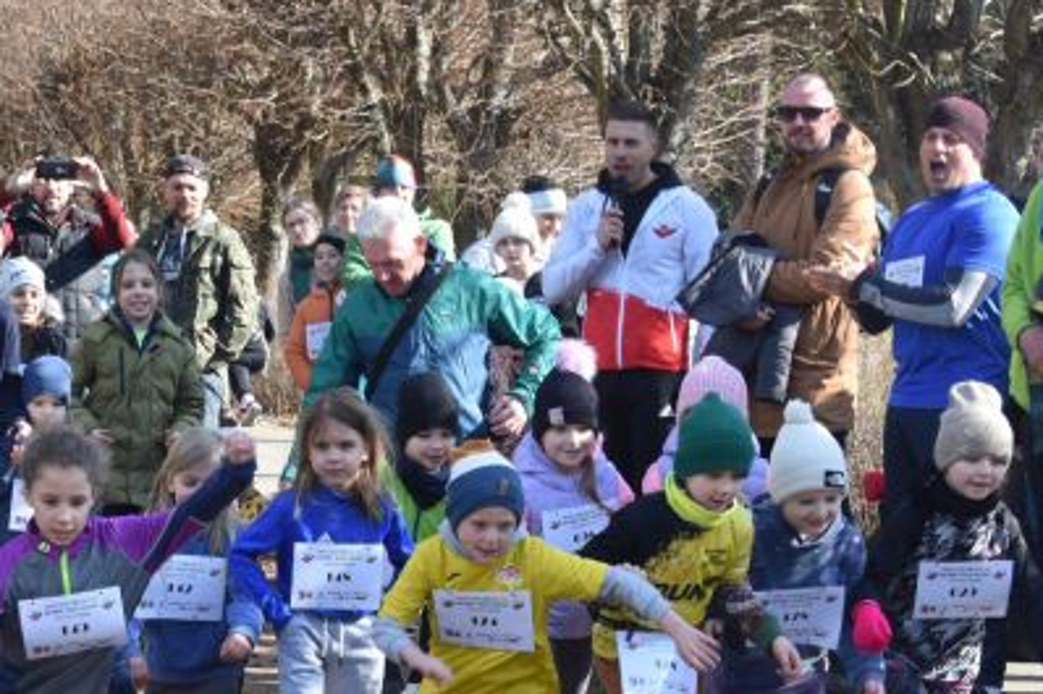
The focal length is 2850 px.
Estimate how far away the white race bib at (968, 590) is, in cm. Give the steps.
Edge pixels: (914, 588), (1011, 590)
True size: about 29.7 cm
Size in the image = sqrt((1011 - 914)^2 + (590 - 588)^2) = 97 px
Depth = focal length * true size / size in the image = 2850 * 29.7 / 97 = 872.6 cm
